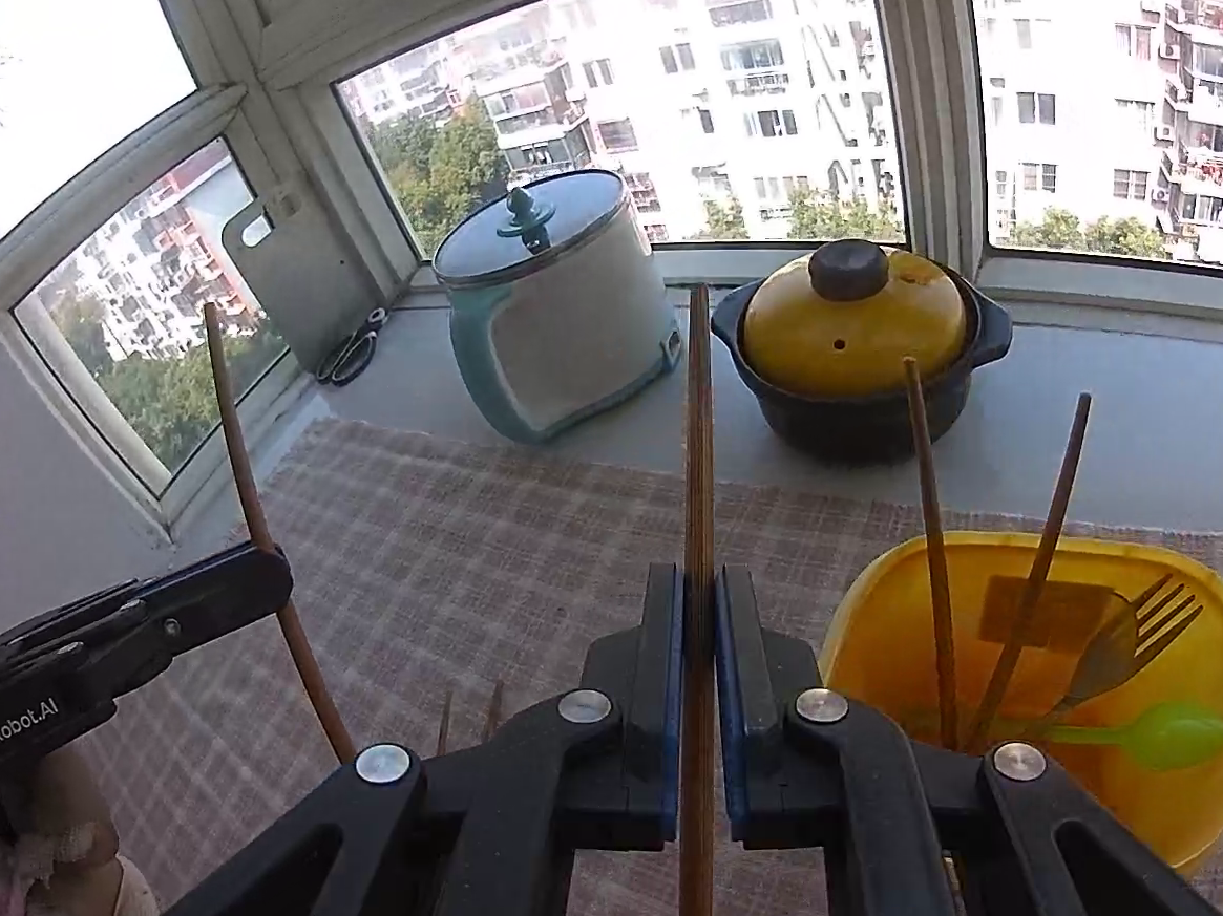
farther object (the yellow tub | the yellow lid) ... the yellow lid
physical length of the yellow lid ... 14.4cm
